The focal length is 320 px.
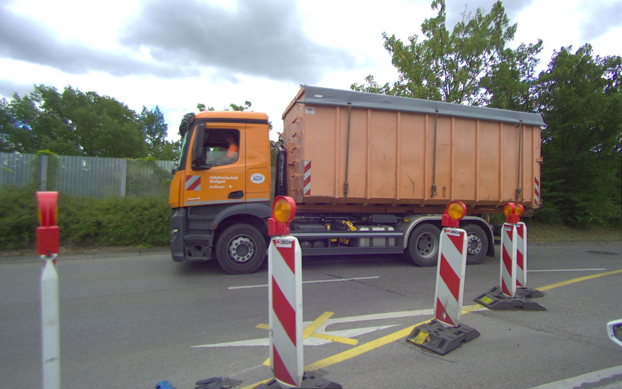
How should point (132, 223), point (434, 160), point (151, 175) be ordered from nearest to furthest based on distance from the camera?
point (434, 160)
point (132, 223)
point (151, 175)

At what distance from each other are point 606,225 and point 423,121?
48.0 ft

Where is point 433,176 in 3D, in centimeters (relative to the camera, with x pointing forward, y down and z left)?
(766, -48, -288)

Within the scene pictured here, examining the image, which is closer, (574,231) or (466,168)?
(466,168)

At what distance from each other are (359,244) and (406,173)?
11.1 ft

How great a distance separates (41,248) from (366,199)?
7865 mm

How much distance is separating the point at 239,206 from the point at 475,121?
6151mm

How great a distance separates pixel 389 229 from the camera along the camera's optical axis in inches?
286

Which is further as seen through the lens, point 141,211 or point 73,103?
point 73,103

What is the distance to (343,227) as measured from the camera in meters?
6.92

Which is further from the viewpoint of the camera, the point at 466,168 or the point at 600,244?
the point at 600,244

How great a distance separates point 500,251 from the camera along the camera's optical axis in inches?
190

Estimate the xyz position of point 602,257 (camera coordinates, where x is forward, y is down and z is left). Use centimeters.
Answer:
(909, 165, -823)

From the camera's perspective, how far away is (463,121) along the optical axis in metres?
7.88

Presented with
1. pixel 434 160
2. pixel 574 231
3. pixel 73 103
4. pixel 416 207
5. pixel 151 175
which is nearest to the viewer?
pixel 434 160

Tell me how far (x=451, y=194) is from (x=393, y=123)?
225 cm

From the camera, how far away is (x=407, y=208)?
25.9 ft

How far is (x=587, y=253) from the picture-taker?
32.1ft

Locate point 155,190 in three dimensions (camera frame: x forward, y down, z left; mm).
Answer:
(9793, -184, 4850)

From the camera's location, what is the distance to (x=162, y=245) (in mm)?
8530

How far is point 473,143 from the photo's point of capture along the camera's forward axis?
26.1 ft

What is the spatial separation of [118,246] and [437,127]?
8453mm

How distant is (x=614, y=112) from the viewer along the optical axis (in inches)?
497
